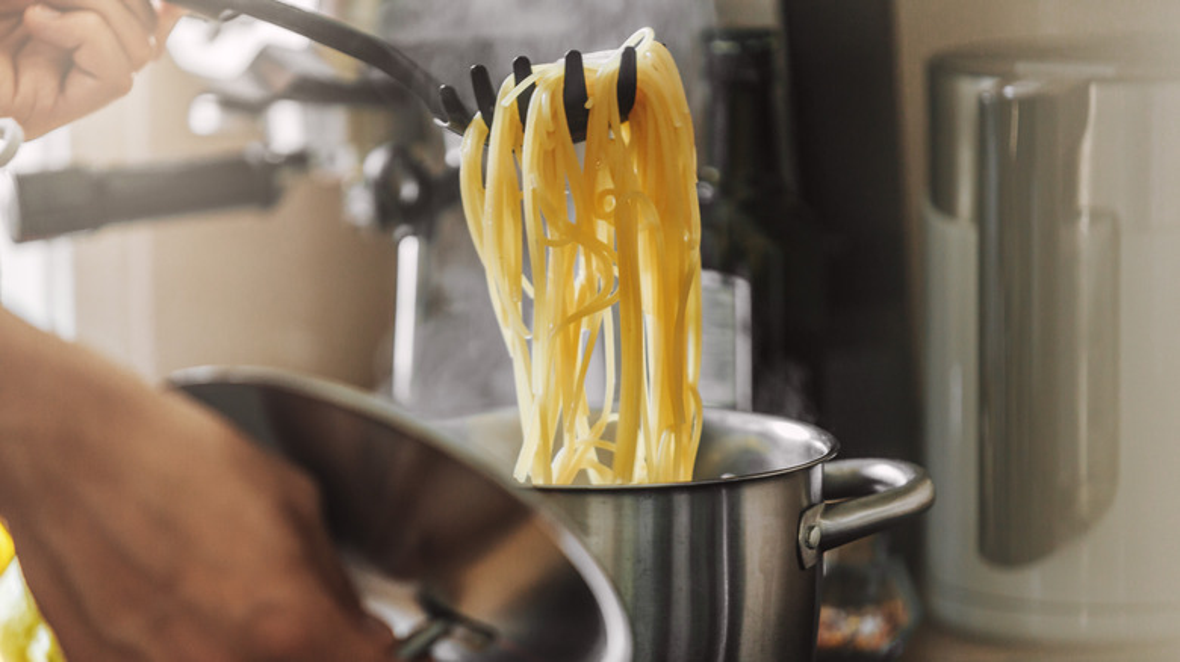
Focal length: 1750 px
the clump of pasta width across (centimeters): 10
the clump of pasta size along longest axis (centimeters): 20
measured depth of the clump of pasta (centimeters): 85
